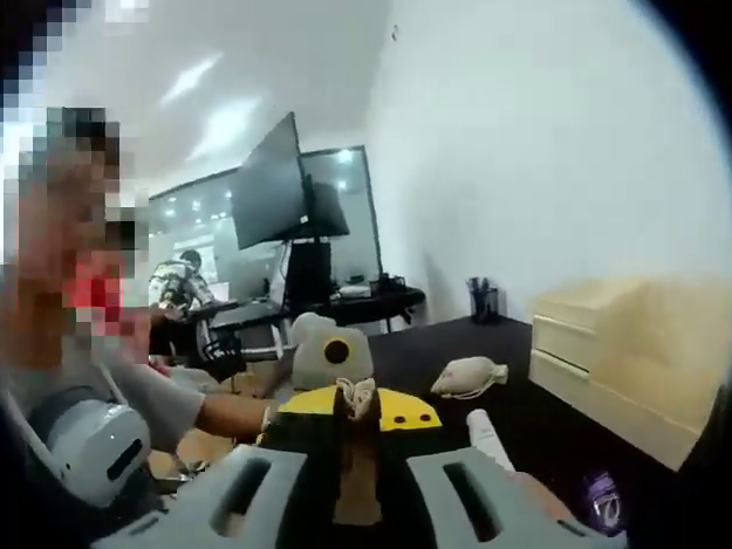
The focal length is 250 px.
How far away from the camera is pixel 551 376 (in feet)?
0.898

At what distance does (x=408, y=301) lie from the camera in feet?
4.838

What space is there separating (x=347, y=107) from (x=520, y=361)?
240.8 centimetres

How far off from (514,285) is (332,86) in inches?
80.07

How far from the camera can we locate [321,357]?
0.692 feet

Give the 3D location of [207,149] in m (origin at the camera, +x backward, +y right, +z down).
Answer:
(-2.120, -1.773, -1.418)

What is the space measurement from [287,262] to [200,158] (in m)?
2.653

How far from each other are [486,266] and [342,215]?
0.950 metres

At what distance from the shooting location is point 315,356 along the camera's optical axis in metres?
0.212

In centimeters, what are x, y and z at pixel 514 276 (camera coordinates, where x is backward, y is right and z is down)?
(-63.8, 43.8, 0.7)

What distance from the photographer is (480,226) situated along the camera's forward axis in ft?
2.565

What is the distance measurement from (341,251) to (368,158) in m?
1.079

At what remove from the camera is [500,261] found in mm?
703

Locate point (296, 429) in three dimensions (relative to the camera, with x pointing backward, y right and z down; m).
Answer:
(-0.066, -0.022, 0.050)

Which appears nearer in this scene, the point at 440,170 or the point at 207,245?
the point at 440,170

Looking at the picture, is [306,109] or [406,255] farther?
[306,109]

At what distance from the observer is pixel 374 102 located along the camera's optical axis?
178.8 cm

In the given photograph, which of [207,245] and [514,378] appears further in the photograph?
[207,245]

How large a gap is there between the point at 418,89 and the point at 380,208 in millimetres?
1461

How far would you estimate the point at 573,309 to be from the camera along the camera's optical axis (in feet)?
0.769

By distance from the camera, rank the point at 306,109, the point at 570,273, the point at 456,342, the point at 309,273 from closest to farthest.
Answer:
the point at 570,273 < the point at 456,342 < the point at 309,273 < the point at 306,109

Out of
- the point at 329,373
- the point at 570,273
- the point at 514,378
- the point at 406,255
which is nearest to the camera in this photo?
the point at 329,373

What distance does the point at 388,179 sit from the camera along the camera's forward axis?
1895 millimetres
